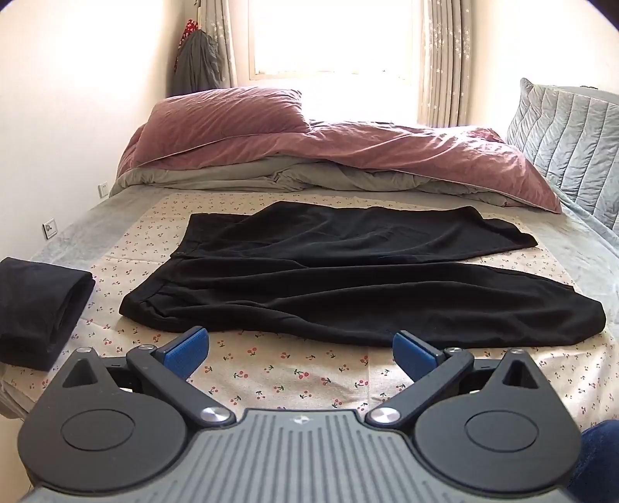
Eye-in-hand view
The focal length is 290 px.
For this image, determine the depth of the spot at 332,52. 81 inches
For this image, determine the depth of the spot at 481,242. 24 inches
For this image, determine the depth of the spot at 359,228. 25 inches
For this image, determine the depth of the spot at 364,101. 89 inches
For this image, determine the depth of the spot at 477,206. 32 inches
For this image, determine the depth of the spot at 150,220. 28 inches
